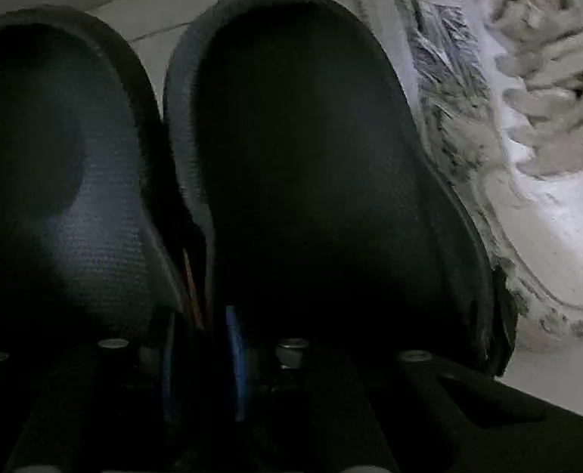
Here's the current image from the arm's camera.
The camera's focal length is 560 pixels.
Work out how far the spot at (x=345, y=427) is from the camera's viewpoint. (Unit: mm) 70 mm
At what distance from the camera does the spot at (x=529, y=31) appear? (Unit: mm) 262 mm
What's the range from the camera to the spot at (x=1, y=5)? (Unit: mm) 255 mm
Could you estimate how far the spot at (x=72, y=394) is from the camera? (Unit: mm) 76 mm
What distance separates the spot at (x=521, y=29) from the spot at (x=72, y=394)? (Unit: mm) 274 mm
Order the spot at (x=506, y=445) and the spot at (x=575, y=367) by distance to the camera: which is closest? the spot at (x=506, y=445)
please estimate depth for the spot at (x=521, y=29)
(Unit: mm) 262 mm
